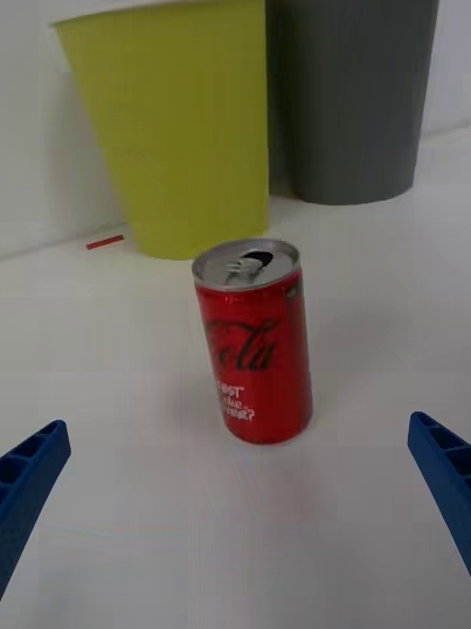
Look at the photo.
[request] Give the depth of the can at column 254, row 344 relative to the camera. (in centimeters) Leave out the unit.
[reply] 22
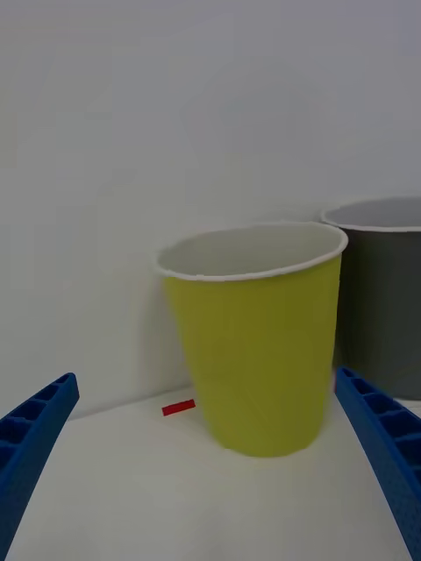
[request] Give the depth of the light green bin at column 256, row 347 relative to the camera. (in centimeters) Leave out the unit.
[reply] 32
